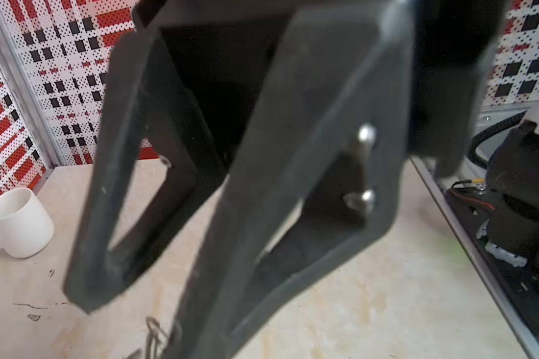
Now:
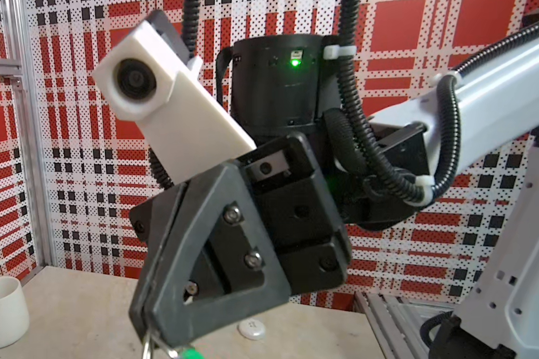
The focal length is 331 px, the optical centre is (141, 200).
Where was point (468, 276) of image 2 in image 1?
[522, 70]
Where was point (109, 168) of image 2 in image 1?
[92, 42]
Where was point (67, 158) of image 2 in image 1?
[43, 42]
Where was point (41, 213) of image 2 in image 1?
[34, 114]
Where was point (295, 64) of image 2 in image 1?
moved
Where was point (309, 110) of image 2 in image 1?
out of view
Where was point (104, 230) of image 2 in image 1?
hidden
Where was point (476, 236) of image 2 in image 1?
out of view
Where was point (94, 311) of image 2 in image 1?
hidden
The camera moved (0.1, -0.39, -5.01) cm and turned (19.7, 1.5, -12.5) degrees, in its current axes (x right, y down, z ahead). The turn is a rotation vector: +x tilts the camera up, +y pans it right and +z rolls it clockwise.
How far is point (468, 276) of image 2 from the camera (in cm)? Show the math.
Match in image 1: (522, 70)
Lens distortion: small, but non-square pixels can throw off triangulation
Depth ≈ 61.3 cm
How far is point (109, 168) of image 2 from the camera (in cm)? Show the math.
Match in image 1: (92, 42)
Lens distortion: small, but non-square pixels can throw off triangulation
Depth ≈ 78.7 cm
